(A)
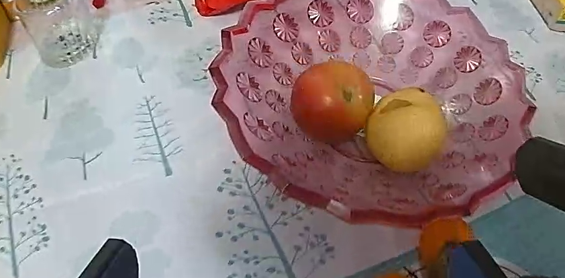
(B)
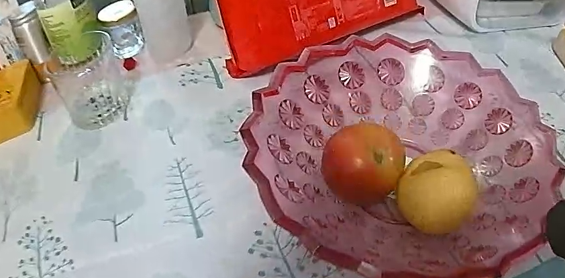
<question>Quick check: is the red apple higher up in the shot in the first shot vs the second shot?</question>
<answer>Yes</answer>
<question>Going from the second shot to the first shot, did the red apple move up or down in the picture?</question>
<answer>Up</answer>
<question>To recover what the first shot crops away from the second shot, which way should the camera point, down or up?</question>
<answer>Up</answer>
